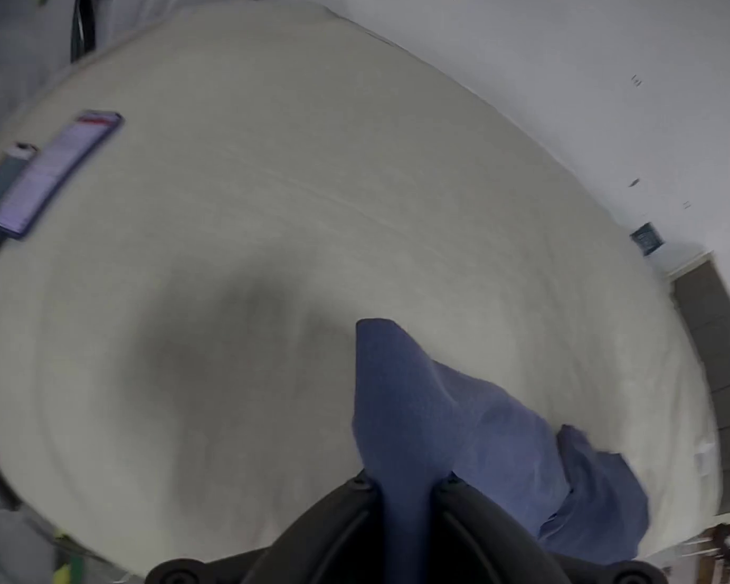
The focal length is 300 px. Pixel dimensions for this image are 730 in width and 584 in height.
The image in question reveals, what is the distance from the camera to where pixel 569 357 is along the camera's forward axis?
27.7cm

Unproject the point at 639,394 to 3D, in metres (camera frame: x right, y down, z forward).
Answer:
(0.404, 0.139, 0.298)

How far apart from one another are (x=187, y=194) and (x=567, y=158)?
87.1cm

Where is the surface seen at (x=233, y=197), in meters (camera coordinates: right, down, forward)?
(-0.118, -0.086, 0.247)

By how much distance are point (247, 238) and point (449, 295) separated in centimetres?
18.0

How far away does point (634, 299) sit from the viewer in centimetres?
41.6

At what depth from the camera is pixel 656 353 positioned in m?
0.37

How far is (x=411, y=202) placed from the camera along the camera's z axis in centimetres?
30.7

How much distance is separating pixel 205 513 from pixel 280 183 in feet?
0.89

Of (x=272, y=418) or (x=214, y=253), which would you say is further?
(x=214, y=253)

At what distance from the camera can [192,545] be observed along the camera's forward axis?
12.8cm

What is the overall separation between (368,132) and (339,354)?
28.1cm

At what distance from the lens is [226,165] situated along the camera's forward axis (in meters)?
0.26

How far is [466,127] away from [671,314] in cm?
68.2

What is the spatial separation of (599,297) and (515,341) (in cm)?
23.1

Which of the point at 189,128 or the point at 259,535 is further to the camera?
the point at 189,128

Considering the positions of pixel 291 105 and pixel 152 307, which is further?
pixel 291 105

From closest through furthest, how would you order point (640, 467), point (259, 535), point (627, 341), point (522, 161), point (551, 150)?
point (259, 535)
point (640, 467)
point (627, 341)
point (522, 161)
point (551, 150)

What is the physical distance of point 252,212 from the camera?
245 mm

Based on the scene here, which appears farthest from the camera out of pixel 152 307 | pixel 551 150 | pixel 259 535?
pixel 551 150

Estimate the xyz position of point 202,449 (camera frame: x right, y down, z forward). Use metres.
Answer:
(-0.110, 0.096, 0.160)

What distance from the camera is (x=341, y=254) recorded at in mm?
250

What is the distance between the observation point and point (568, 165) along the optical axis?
0.62 metres
